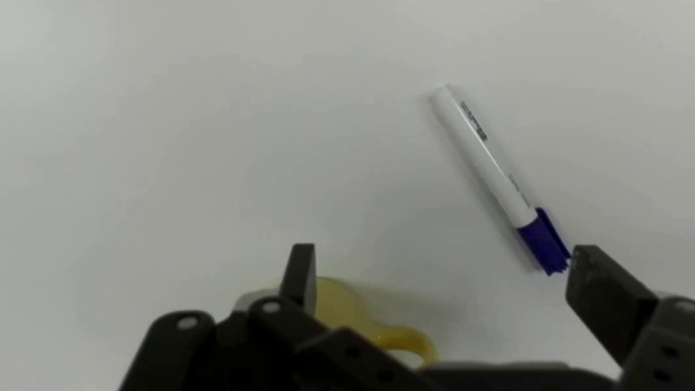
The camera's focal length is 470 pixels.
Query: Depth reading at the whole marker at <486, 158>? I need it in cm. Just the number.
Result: 27.9
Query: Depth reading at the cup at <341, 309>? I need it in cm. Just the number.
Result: 28.0
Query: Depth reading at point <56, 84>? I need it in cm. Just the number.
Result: 28.7
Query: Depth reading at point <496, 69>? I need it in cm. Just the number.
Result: 26.8
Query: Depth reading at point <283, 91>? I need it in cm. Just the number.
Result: 27.9
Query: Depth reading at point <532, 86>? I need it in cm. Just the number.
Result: 26.9
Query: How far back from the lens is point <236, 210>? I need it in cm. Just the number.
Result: 29.6
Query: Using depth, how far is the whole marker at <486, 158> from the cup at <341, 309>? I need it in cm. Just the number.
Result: 12.4
